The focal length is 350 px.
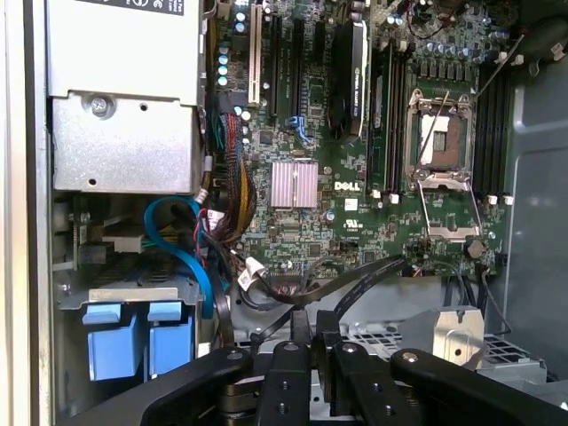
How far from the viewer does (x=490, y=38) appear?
1.184ft

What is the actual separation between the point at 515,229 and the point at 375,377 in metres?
0.363

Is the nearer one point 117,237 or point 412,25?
point 117,237

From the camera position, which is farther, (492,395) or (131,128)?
(131,128)

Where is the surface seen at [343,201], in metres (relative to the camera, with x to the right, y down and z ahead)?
(0.057, -0.015, 0.343)

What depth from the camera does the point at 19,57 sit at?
5.87 inches

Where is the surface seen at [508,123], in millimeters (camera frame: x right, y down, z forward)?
(242, -100, 375)

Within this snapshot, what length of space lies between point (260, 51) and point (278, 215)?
0.147m

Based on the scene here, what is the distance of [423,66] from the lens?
13.43 inches

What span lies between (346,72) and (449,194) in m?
0.181

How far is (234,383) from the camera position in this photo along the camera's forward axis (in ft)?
0.349

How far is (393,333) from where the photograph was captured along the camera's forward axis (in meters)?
0.371

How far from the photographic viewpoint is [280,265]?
0.334 metres

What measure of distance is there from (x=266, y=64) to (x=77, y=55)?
0.609ft

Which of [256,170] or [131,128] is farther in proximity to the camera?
[256,170]

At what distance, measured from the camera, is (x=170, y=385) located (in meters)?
0.095

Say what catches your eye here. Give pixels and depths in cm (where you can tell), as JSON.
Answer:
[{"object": "motherboard", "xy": [355, 205], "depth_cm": 34.6}, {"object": "power supply", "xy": [124, 134], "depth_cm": 16.5}, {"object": "black flat wire", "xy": [373, 276]}, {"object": "drive cage", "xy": [124, 287], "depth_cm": 18.5}]

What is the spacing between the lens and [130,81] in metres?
0.163
